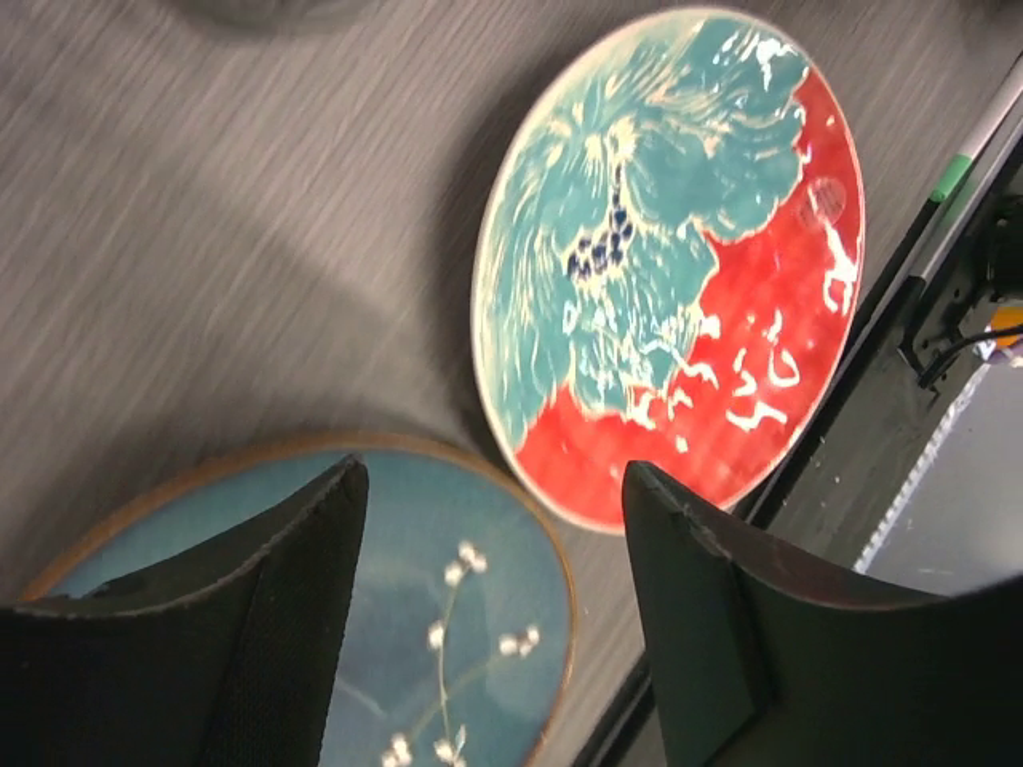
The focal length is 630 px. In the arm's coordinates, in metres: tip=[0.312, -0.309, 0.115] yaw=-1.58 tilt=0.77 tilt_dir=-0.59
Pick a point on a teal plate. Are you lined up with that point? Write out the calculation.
Teal plate: at (456, 654)
Spot straight below the gripper: (378, 378)
Offset right in the picture ≈ 0.025 m
Offset up in the picture ≈ -0.123 m
Picture right, in the arm's axes = (cos(yaw), sin(yaw)) = (cos(-1.58), sin(-1.58)) = (-0.009, -1.000)
Picture up, in the arm's axes = (-sin(yaw), cos(yaw)) = (1.000, -0.009)
Move = offset right × picture right + offset up × picture up = 0.025 × (-0.009, -1.000) + (-0.123) × (1.000, -0.009) = (-0.123, -0.024) m
New position = tip + move = (0.312, -0.309) + (-0.123, -0.024) = (0.189, -0.333) m
Distance to move = √((-0.123)² + (-0.024)²) = 0.125 m
Lined up (within 0.02 m)? 0.125 ≥ 0.02, so no
